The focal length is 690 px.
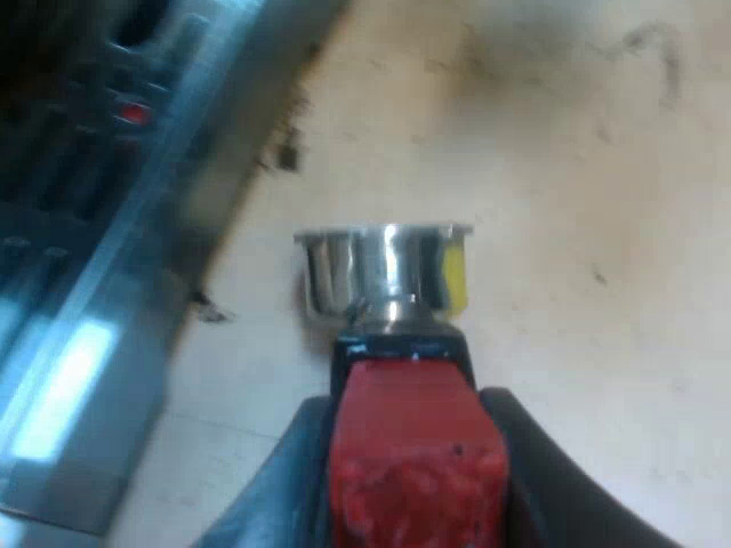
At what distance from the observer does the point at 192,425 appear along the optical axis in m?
0.264

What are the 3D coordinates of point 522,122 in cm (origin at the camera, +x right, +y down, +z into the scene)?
(6.8, -7.8, 32.1)

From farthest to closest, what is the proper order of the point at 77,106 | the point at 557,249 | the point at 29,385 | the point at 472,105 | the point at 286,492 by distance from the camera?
the point at 472,105 → the point at 557,249 → the point at 77,106 → the point at 29,385 → the point at 286,492

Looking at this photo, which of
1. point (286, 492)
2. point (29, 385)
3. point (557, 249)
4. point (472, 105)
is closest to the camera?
point (286, 492)

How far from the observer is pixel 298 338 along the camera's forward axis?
0.914 ft

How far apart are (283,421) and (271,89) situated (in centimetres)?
13.7

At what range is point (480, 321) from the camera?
0.918ft

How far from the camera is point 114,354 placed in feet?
0.730

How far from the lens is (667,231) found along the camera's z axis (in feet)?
0.970

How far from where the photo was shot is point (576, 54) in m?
0.338

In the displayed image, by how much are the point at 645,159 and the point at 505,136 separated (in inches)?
2.46

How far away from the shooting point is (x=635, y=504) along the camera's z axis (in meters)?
0.250

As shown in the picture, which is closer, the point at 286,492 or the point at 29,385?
the point at 286,492

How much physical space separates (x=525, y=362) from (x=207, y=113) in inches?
6.07

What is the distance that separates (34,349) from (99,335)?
0.063 ft

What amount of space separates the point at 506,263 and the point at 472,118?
7.7 centimetres

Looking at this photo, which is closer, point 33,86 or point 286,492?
point 286,492

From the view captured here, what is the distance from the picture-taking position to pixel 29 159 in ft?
0.815

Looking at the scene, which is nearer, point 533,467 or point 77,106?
point 533,467

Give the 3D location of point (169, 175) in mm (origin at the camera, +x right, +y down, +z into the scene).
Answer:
(-72, -41, 246)

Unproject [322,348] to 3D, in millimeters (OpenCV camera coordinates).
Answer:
(-21, 23, 276)

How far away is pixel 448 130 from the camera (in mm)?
321
